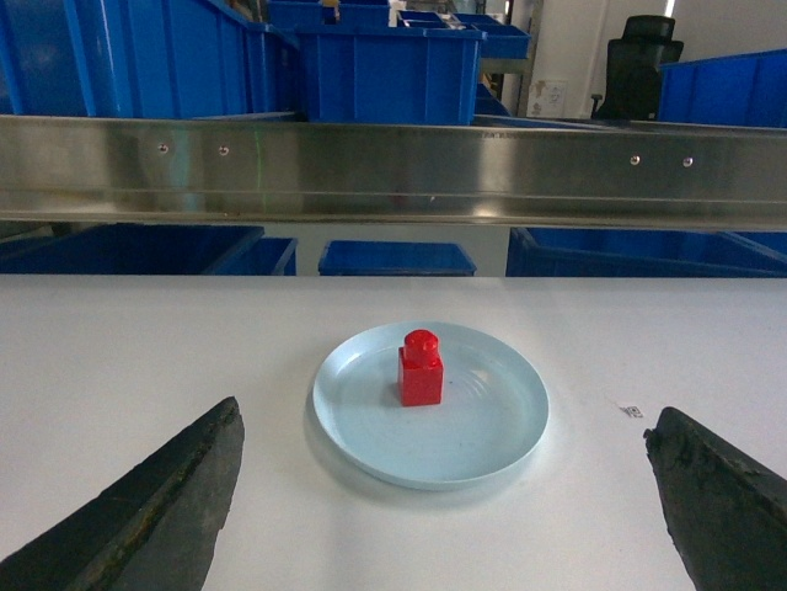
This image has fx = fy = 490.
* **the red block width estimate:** 3.2cm
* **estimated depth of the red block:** 37.3cm
